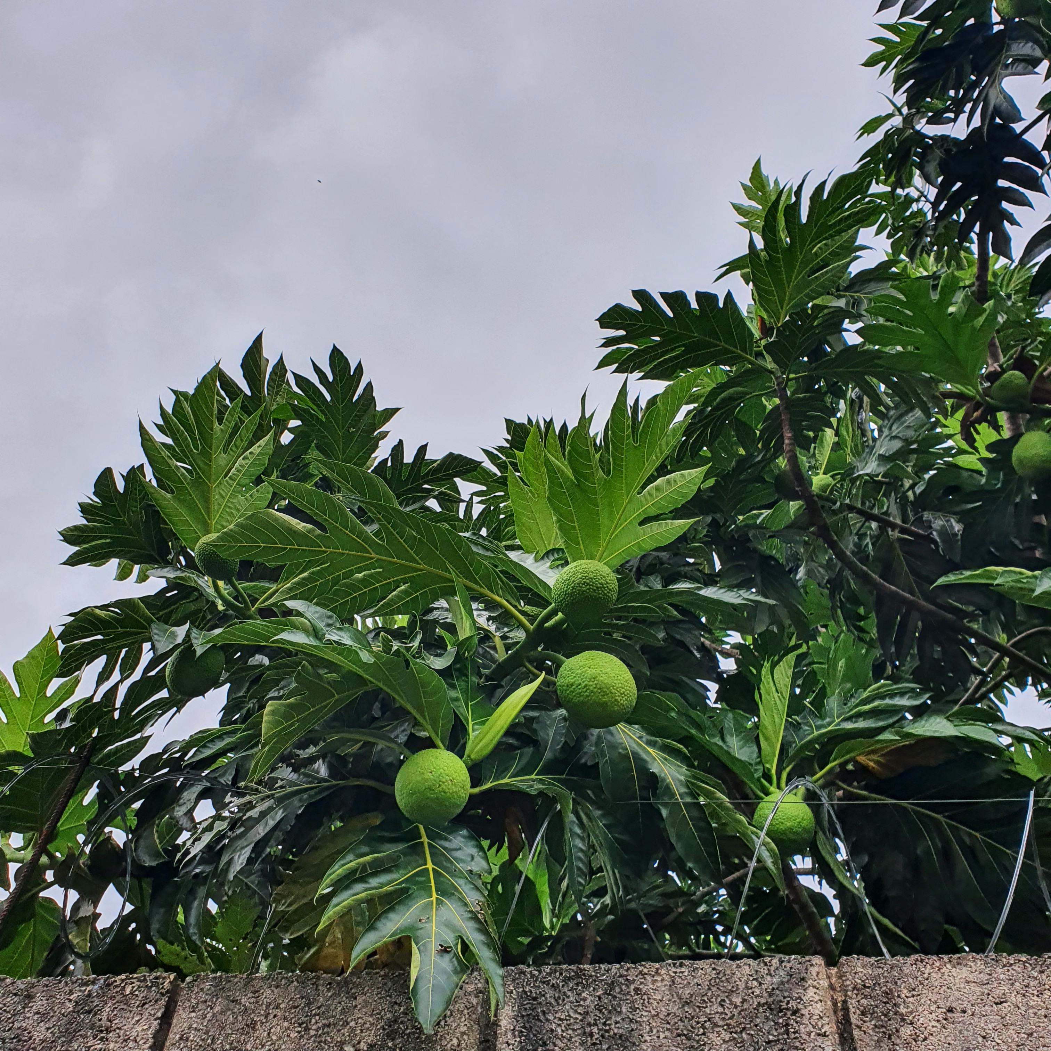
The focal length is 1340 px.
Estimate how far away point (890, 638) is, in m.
2.798
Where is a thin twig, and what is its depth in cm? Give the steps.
Location: (883, 520)
Edge pixels: (815, 494), (936, 541)
Apparent span = √((936 − 815)² + (541 − 494)²) = 130 px
Actual span ≈ 27.5 cm
Distance = focal length × actual span ÷ apparent span = 1340 × 27.5 ÷ 130 = 283.5 cm
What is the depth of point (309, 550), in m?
1.959
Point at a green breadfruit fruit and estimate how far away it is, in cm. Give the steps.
Location: (596, 689)
Edge pixels: (562, 664), (629, 714)
Apparent span = √((629 − 562)² + (714 − 664)²) = 84 px
Actual span ≈ 11.6 cm
Distance = focal length × actual span ÷ apparent span = 1340 × 11.6 ÷ 84 = 185.0 cm
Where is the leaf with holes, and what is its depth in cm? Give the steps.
Location: (422, 907)
Edge pixels: (373, 829), (497, 1002)
Apparent span = √((497 − 373)² + (1002 − 829)²) = 213 px
Actual span ≈ 28.1 cm
Distance = focal length × actual span ÷ apparent span = 1340 × 28.1 ÷ 213 = 176.8 cm
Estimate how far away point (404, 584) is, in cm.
202.5
